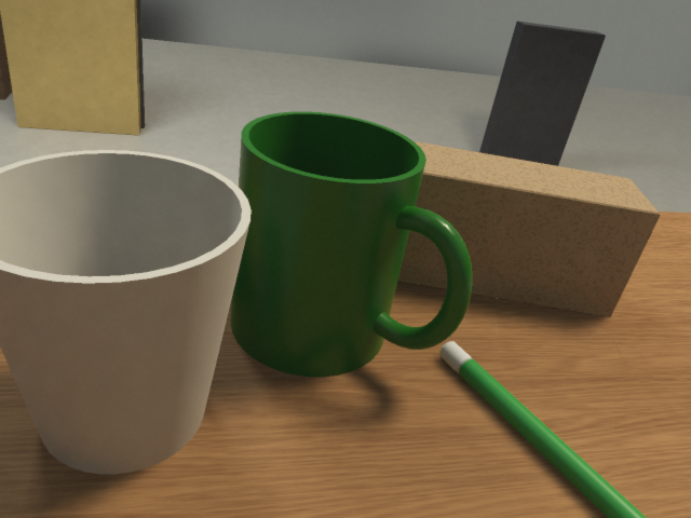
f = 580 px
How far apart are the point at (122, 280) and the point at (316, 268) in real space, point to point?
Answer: 9.3 cm
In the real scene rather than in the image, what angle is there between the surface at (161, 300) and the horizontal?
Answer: 82°
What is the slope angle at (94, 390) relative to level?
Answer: 82°
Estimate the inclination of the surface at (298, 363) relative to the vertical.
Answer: 0°
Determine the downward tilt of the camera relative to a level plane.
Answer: 31°
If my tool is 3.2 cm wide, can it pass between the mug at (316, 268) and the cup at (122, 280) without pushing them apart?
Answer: no
